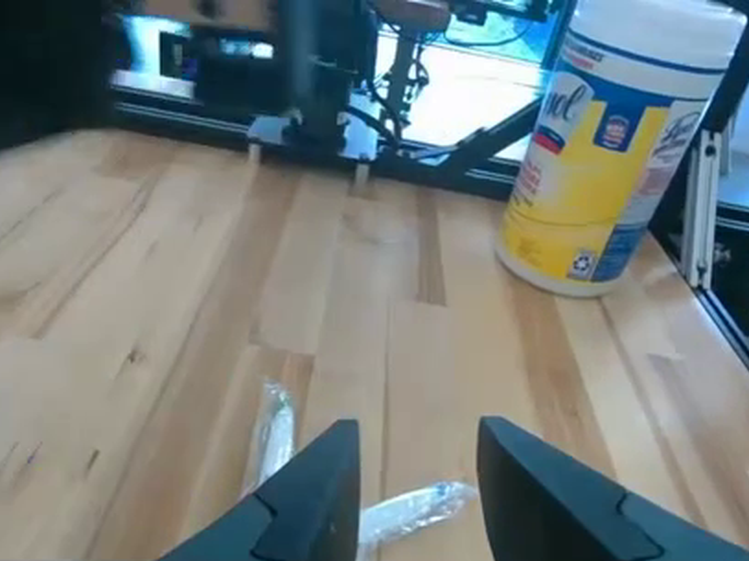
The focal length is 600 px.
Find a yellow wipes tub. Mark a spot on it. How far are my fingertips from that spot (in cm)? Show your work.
Where the fingertips would meet: pixel (425, 440), depth ≈ 11.0 cm
Yellow wipes tub: pixel (646, 54), depth ≈ 36.6 cm
Ahead = object depth - fingertip depth = 36.6 - 11.0 = 25.6 cm
Right of the fingertips ≈ 16.1 cm
Down from the fingertips ≈ -19.4 cm
Straight-line distance = √(ahead² + right² + down²) = √(25.6² + 16.1² + (-19.4)²) = 35.9 cm
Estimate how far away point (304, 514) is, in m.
0.068
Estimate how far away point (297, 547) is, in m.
0.061
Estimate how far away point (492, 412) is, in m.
0.352
